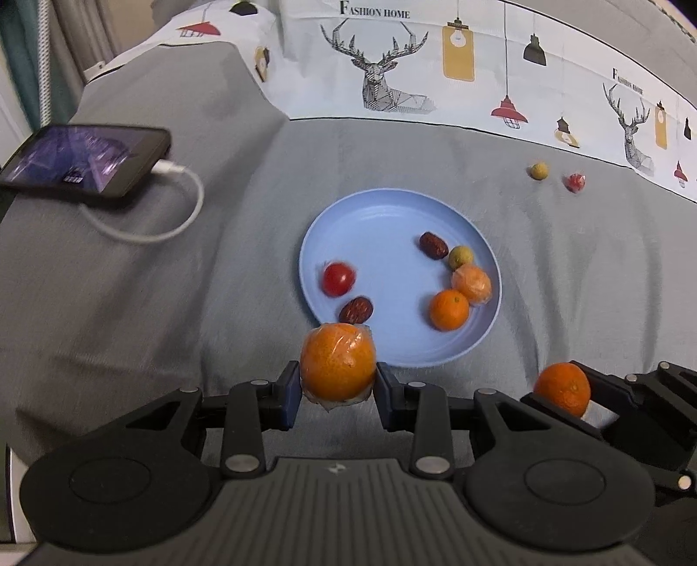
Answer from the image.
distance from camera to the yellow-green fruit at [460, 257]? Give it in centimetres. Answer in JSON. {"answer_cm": 30.8}
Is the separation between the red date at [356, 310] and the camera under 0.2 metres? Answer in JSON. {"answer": false}
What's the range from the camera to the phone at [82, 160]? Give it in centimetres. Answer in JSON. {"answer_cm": 16.3}
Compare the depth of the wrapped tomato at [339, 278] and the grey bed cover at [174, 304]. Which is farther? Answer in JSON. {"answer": "wrapped tomato"}
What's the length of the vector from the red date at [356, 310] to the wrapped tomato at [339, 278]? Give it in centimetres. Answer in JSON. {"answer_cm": 3.3}
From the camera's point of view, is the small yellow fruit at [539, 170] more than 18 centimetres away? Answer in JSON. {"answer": true}
